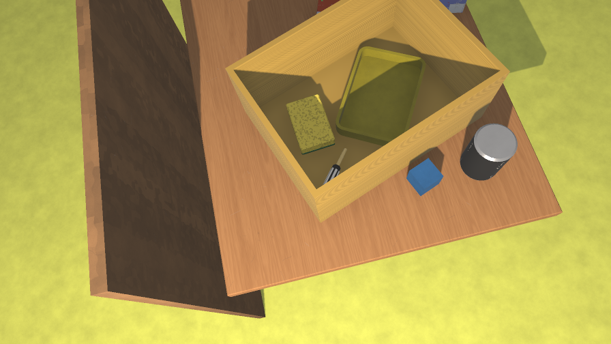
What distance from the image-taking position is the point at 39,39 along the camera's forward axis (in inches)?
75.71

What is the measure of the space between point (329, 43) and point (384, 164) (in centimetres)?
30.0

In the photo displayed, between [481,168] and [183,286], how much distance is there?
1.868 ft

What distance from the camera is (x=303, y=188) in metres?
0.76

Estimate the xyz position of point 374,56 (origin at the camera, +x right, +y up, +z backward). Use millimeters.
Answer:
(152, 257, -962)

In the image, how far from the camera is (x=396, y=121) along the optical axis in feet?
2.98

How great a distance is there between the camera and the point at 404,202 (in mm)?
853

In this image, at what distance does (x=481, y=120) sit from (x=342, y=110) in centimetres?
28.7

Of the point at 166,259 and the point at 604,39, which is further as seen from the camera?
the point at 604,39

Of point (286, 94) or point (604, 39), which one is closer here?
point (286, 94)

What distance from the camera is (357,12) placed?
0.87 meters

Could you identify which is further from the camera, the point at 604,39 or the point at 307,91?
the point at 604,39

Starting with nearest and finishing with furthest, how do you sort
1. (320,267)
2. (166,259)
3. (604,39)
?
1. (166,259)
2. (320,267)
3. (604,39)

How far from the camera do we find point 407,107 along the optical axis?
91.6 centimetres

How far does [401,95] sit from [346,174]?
31.2cm

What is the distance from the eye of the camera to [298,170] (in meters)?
0.71

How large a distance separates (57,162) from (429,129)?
4.994ft

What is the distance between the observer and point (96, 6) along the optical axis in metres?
0.66

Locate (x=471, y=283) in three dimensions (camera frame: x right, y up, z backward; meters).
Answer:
(0.540, -0.363, -1.411)

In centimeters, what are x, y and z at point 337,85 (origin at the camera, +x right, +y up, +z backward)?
(7.0, 18.9, -95.2)

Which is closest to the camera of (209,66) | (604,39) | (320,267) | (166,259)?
(166,259)

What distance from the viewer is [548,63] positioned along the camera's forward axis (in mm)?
1657

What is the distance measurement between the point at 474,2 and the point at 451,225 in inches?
51.64
